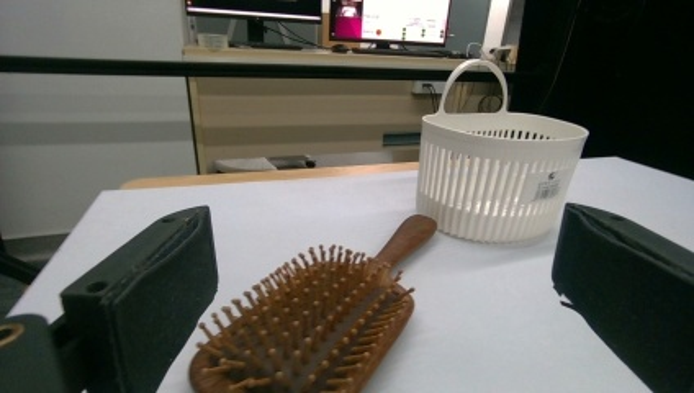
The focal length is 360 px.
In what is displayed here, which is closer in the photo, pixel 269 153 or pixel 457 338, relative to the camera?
pixel 457 338

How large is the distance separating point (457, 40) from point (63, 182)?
2328mm

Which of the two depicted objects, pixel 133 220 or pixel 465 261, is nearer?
pixel 465 261

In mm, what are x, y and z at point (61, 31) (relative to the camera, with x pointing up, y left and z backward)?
(509, 883, -1088)

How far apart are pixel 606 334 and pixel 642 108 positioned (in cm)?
111.3

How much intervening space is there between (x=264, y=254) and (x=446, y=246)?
16.2 cm

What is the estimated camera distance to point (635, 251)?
0.068m

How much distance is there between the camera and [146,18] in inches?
45.29

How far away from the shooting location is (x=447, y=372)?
0.197 m

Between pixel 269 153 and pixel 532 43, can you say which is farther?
pixel 269 153

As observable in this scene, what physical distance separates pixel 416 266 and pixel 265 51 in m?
1.261

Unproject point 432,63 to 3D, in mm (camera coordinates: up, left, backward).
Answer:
(577, -368, -1530)

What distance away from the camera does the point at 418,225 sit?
1.049 ft

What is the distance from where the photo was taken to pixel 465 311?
9.60 inches

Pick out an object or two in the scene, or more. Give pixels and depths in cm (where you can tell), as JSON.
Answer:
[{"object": "basket", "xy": [498, 174], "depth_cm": 29.8}, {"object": "hairbrush", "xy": [316, 321]}]

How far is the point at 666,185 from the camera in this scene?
504 mm

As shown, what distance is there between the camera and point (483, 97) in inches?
63.69

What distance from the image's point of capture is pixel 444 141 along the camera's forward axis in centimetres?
31.4
